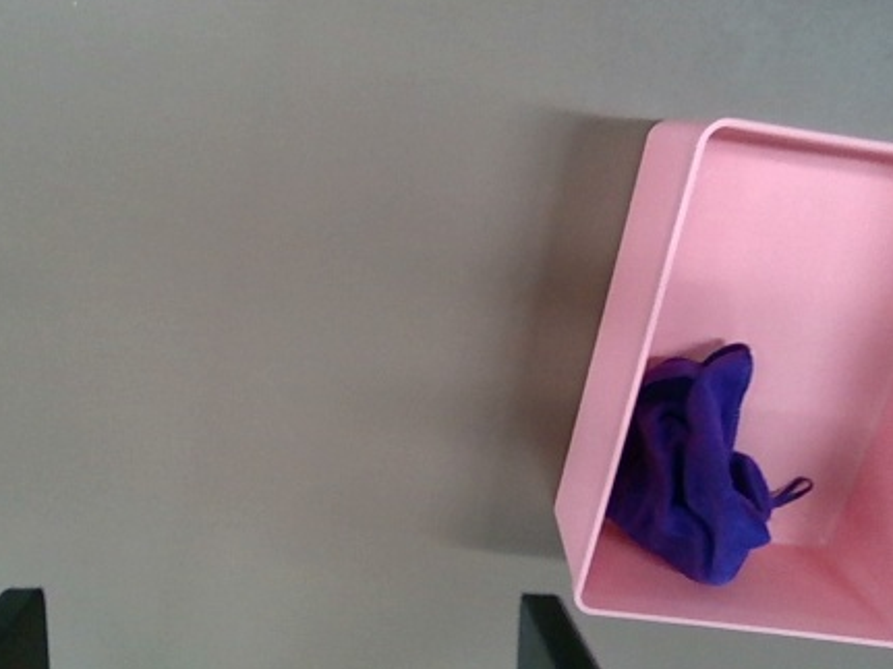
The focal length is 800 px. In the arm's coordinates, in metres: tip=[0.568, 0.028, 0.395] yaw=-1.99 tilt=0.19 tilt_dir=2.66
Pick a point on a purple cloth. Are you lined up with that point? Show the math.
Purple cloth: at (693, 498)
Going straight down, the gripper lands at: (329, 233)
Error right in the picture ≈ 0.237 m
Error up in the picture ≈ -0.164 m
Picture right, in the arm's axes = (cos(yaw), sin(yaw)) = (cos(-1.99), sin(-1.99)) = (-0.407, -0.913)
Picture up, in the arm's axes = (-sin(yaw), cos(yaw)) = (0.913, -0.407)
Move = error right × picture right + error up × picture up = 0.237 × (-0.407, -0.913) + (-0.164) × (0.913, -0.407) = (-0.246, -0.150) m
New position = tip + move = (0.568, 0.028) + (-0.246, -0.150) = (0.322, -0.122) m
Distance to move = √((-0.246)² + (-0.150)²) = 0.288 m
Lined up (within 0.02 m)? 0.288 ≥ 0.02, so no
